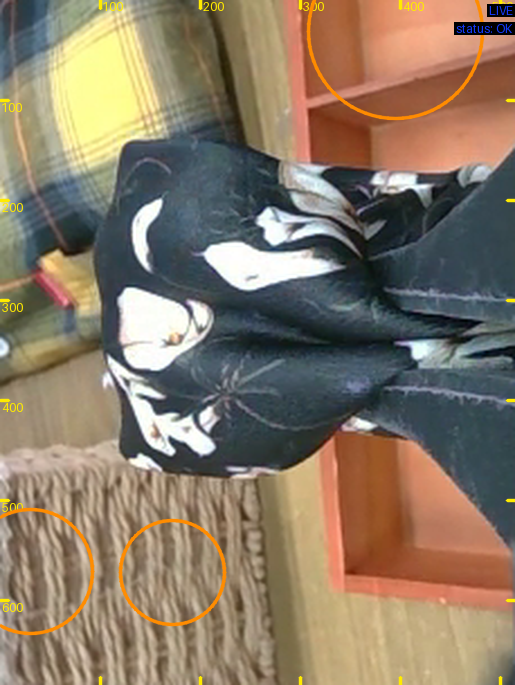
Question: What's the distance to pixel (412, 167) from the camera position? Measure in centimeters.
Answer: 33.8

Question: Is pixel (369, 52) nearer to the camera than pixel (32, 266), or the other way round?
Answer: pixel (369, 52)

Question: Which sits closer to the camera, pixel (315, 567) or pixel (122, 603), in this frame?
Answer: pixel (122, 603)

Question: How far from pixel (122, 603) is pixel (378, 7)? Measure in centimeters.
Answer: 24.8

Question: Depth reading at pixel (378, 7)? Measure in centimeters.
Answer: 34.4

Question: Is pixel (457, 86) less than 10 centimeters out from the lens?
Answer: No

